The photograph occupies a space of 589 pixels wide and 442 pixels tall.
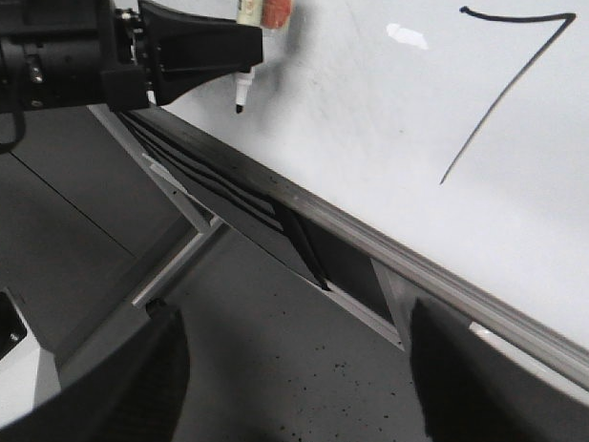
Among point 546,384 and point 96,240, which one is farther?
point 96,240

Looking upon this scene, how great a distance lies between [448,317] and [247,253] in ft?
4.467

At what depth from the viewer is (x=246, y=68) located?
0.969 ft

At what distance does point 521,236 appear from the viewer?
0.252 metres

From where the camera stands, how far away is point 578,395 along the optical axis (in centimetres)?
26.4

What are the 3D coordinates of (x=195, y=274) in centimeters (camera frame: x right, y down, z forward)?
(-31.1, 16.7, 146.8)

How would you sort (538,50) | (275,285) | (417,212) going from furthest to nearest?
(275,285), (417,212), (538,50)

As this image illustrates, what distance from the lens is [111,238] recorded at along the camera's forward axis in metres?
1.302

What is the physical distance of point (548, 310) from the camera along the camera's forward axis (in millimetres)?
252

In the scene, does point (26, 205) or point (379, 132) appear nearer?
point (379, 132)

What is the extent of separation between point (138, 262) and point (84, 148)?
0.426 meters

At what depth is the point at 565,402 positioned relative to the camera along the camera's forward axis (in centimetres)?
7.0

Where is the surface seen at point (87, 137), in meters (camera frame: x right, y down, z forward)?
(-0.484, -0.194, 1.095)

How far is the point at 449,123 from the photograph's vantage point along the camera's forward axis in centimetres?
26.5

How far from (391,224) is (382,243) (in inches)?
0.61

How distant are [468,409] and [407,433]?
107.4 cm

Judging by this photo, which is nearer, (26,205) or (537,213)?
(537,213)

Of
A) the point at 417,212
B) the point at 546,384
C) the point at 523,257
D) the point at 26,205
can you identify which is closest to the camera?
the point at 546,384

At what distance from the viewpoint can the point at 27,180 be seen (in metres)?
1.064

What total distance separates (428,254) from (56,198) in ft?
3.509

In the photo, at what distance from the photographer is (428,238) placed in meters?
0.293

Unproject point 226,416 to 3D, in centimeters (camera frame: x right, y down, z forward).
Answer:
(-17.1, 49.3, 120.0)

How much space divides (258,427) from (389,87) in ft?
3.479
